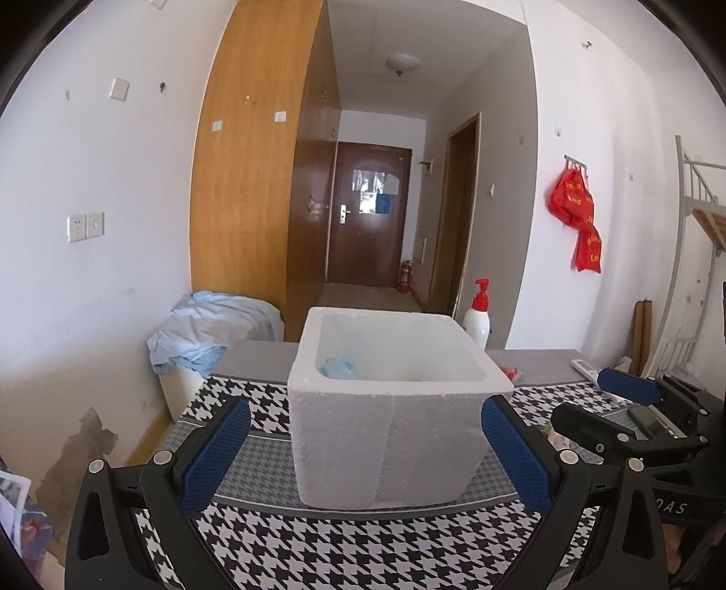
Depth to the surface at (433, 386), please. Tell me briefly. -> Its depth is about 7.6in.
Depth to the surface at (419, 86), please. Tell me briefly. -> Its depth is about 84.9in.
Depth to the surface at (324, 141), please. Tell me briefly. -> Its depth is about 81.5in.
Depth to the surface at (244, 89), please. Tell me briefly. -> Its depth is about 39.2in.
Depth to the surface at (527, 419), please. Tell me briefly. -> Its depth is about 15.2in.
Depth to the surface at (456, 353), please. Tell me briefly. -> Its depth is about 11.2in.
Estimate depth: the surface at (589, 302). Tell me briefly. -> 54.9in from the camera.
